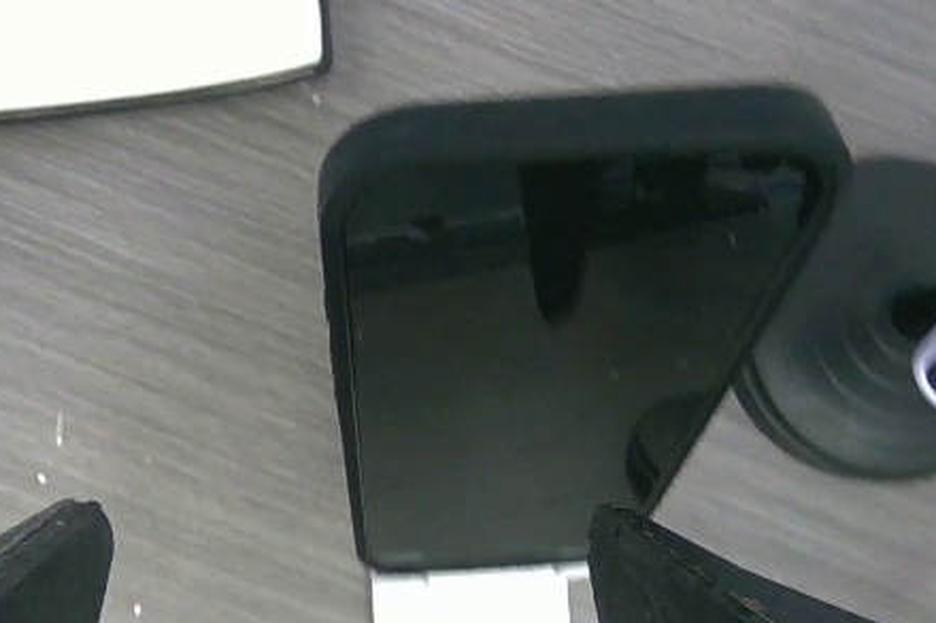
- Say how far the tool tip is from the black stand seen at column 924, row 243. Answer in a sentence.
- Measured at the fingertips, my distance to the black stand seen at column 924, row 243 is 239 millimetres.
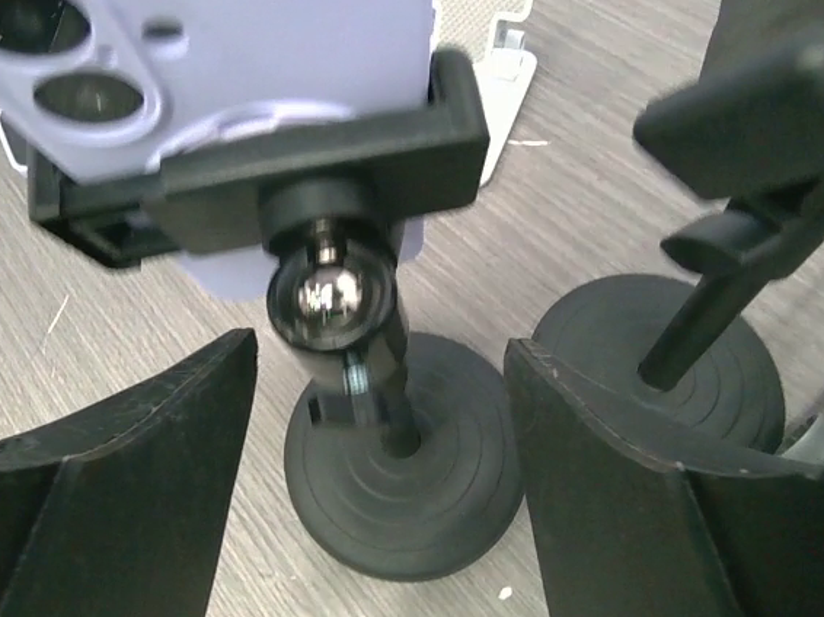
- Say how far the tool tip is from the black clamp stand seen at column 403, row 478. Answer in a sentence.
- Measured at the fingertips, my distance to the black clamp stand seen at column 403, row 478 is 117 millimetres.
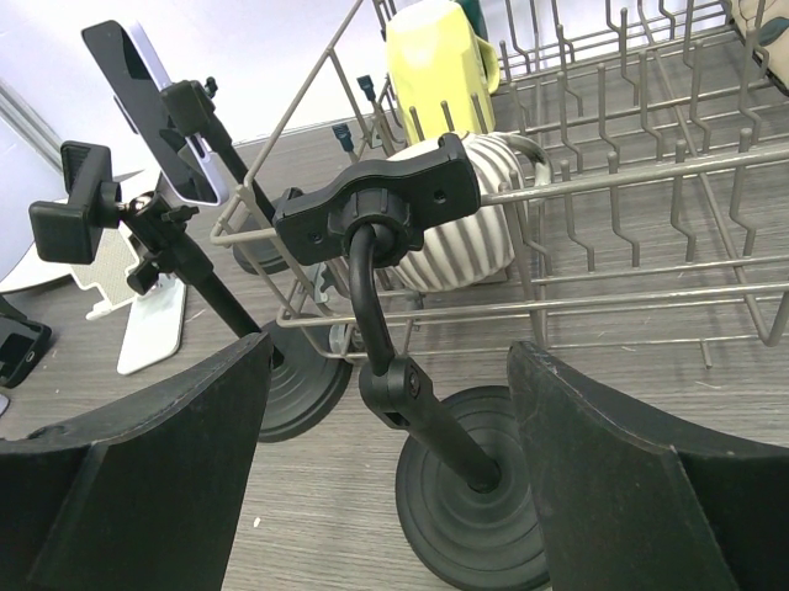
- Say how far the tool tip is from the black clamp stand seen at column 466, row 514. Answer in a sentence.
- Measured at the fingertips, my distance to the black clamp stand seen at column 466, row 514 is 151 millimetres.
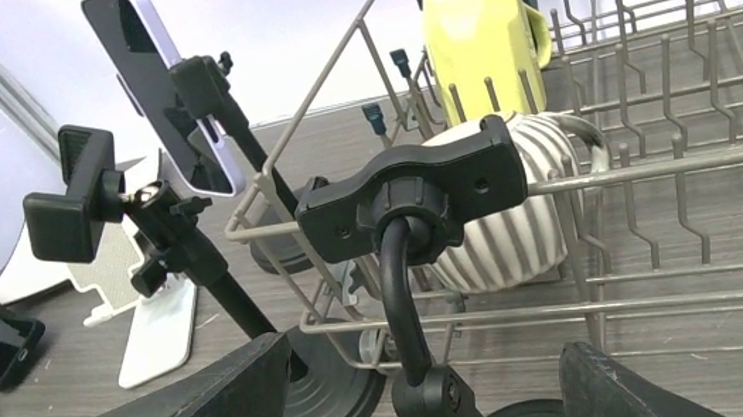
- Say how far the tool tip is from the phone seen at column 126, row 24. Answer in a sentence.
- Measured at the fingertips, my distance to the phone seen at column 126, row 24 is 329 millimetres.
